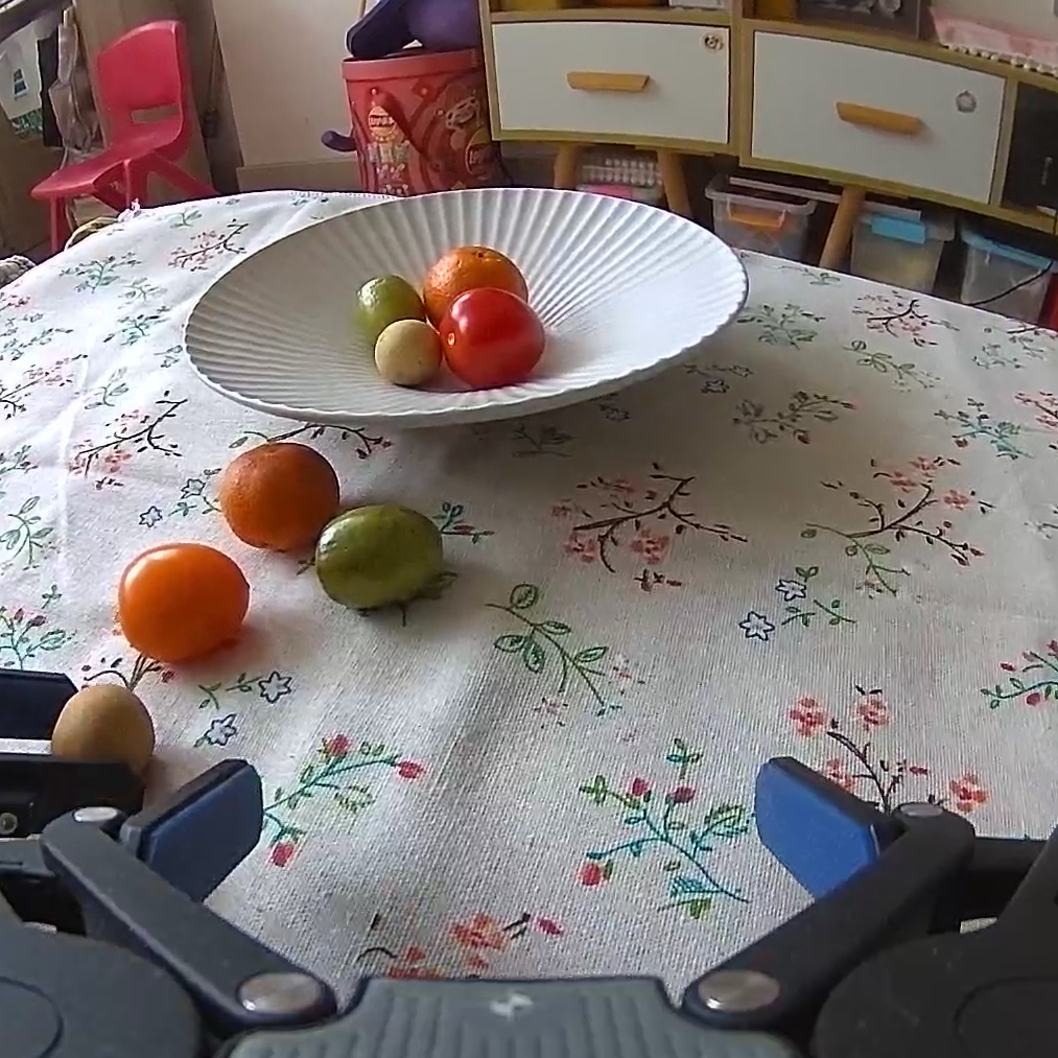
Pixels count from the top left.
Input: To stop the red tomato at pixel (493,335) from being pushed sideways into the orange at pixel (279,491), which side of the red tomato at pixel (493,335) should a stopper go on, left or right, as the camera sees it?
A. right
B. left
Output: B. left
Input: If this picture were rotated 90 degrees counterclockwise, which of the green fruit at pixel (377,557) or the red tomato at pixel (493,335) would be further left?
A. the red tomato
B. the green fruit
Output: A. the red tomato
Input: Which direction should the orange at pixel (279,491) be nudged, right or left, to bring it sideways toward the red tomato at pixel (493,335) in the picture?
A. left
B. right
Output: B. right
